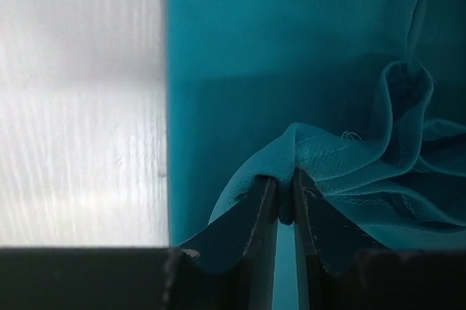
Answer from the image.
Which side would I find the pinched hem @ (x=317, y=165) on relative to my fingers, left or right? Right.
